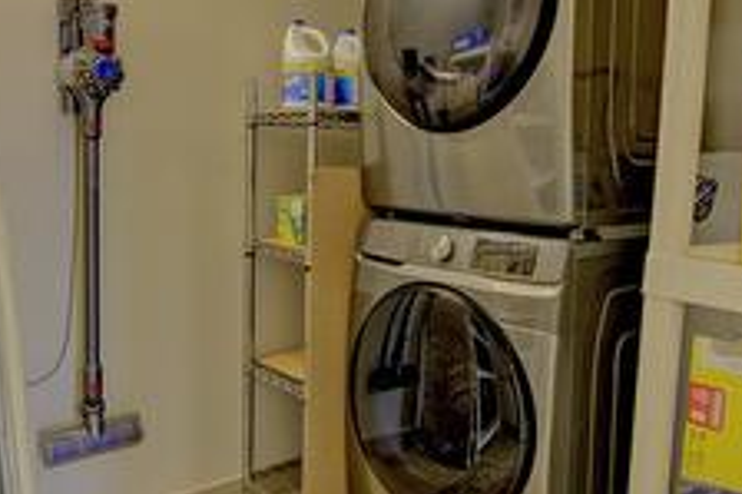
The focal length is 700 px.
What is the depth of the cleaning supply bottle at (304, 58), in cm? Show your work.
Edge pixels: (302, 19), (302, 108)
Real span: about 26.4 cm
Span in the image = 108 - 19 = 89 px
Depth = focal length * real span / span in the image = 700 * 26.4 / 89 = 207.6 cm
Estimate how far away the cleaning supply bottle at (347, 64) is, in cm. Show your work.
Edge pixels: (345, 29), (345, 108)
Real span: about 24.1 cm
Span in the image = 108 - 29 = 79 px
Depth = focal length * real span / span in the image = 700 * 24.1 / 79 = 213.5 cm
